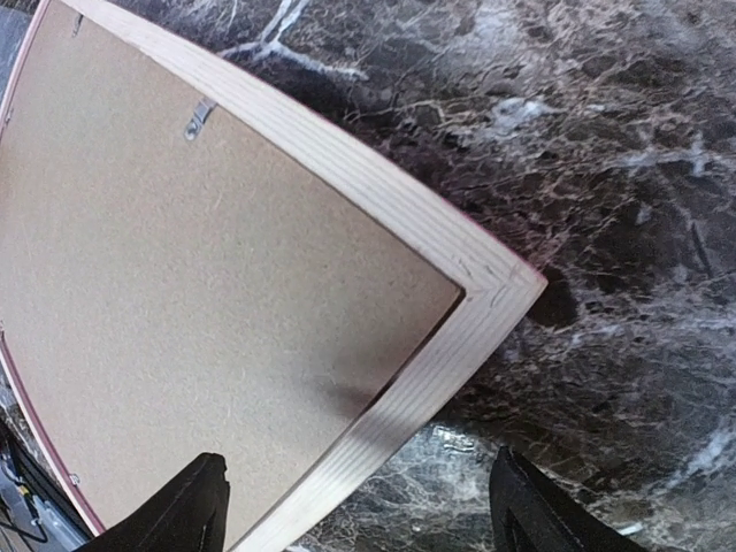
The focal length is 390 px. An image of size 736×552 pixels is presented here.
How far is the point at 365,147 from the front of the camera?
10.3 cm

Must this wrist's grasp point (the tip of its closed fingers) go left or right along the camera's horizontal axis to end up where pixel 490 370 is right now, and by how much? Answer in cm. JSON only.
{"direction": "right", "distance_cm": 3.9}

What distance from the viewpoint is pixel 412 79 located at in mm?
113

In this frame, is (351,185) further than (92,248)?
No

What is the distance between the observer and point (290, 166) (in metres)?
0.127

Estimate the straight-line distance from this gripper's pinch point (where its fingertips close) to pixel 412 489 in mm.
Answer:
42

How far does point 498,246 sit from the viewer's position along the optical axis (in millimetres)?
94

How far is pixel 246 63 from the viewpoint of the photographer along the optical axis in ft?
0.457

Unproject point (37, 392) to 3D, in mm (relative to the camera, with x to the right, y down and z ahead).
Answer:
(-264, 95, 240)

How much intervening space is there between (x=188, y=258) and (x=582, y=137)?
5.70 inches

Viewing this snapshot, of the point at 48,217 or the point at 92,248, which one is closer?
the point at 92,248

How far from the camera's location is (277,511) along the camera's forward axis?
0.423 ft

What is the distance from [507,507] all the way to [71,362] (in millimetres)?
247

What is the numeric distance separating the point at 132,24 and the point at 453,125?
0.517ft

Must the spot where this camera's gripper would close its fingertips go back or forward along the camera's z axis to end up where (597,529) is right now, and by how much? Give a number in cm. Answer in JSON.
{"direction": "back", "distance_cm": 4.0}

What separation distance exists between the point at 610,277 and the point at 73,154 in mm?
264

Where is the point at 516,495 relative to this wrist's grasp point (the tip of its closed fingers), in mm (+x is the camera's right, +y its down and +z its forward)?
(38, 1, -14)

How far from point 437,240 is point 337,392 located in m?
0.060

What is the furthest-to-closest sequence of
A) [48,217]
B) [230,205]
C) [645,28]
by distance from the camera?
[48,217] > [230,205] > [645,28]

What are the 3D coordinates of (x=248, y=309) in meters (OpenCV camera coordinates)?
(-0.039, 0.012, 0.137)

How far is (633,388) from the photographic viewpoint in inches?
3.65

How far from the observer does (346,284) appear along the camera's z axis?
122 mm

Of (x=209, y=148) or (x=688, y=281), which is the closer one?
(x=688, y=281)

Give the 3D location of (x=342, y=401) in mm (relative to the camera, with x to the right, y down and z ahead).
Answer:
(-5, 41, 124)

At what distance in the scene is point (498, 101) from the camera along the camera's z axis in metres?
0.103

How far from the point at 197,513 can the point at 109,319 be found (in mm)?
136

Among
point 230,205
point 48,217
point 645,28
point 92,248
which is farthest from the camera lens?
point 48,217
